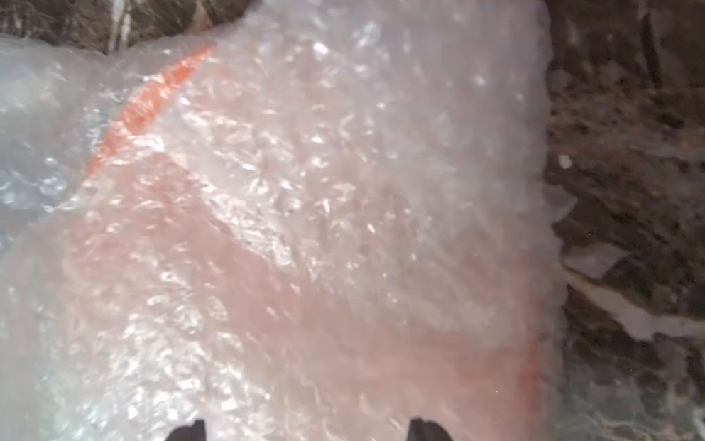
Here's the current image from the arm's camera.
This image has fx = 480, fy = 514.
### Depth reading at the point at (238, 6)? Answer in inches.
5.9

### The point at (667, 31) or the point at (196, 38), which one's closer?
point at (667, 31)

### The point at (628, 435) is how far from the camera? Answer in inches.
5.3

